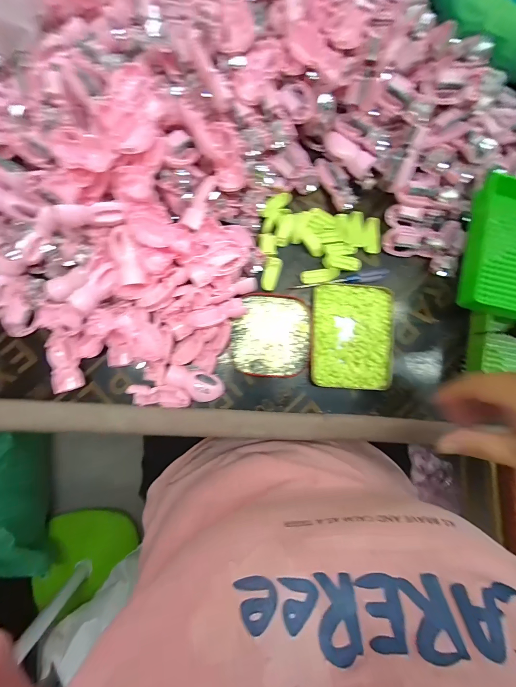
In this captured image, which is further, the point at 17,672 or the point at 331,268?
the point at 331,268

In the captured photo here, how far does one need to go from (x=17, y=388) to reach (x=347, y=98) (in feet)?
1.653

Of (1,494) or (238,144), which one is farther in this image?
(1,494)

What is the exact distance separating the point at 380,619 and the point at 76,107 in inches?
19.27

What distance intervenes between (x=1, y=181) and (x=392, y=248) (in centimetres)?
44.1

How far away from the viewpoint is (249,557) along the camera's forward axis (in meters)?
0.212

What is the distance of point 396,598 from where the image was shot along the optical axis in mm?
201

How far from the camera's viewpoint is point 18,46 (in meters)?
0.316

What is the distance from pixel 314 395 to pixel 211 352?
5.30 inches

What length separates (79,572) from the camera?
36.74 inches

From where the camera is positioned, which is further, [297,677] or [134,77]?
[134,77]

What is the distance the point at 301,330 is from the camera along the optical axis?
39.6 cm

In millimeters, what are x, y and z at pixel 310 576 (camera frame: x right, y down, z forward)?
(34, 150, 203)

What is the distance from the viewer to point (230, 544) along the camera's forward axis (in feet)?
0.756

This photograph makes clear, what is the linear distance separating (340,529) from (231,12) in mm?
479

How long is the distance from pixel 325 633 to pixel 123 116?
1.417ft

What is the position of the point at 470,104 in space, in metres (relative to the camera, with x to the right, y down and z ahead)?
(0.240, -0.271, 0.357)

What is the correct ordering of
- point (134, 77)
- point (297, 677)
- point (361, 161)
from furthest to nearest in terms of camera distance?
point (361, 161) → point (134, 77) → point (297, 677)

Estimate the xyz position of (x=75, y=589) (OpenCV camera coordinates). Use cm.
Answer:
(-51.6, 69.9, 89.4)

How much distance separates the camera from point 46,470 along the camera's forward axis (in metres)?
0.940

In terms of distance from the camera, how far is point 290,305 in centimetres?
39.5

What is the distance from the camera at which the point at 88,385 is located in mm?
371

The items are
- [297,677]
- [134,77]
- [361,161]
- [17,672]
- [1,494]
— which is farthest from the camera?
[1,494]
